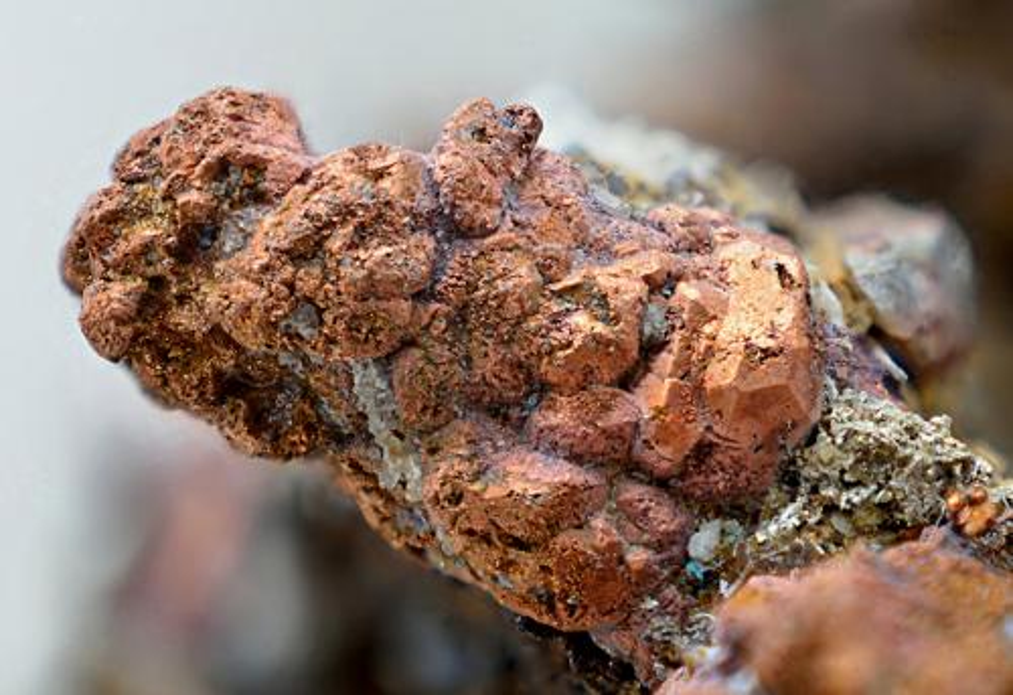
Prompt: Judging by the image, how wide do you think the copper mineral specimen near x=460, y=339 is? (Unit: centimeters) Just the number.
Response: 1.1

